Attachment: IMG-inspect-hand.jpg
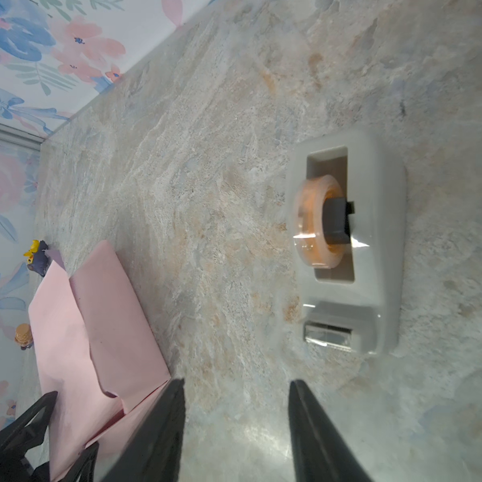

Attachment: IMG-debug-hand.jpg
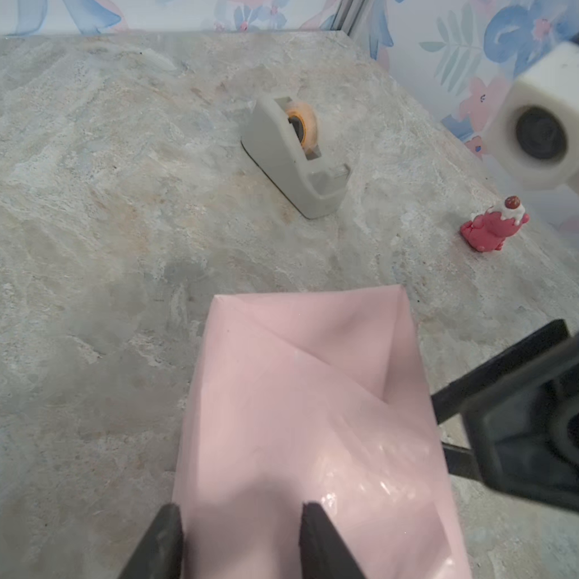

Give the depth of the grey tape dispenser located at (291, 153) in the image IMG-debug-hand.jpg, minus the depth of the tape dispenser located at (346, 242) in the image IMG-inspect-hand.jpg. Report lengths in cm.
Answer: 21.5 cm
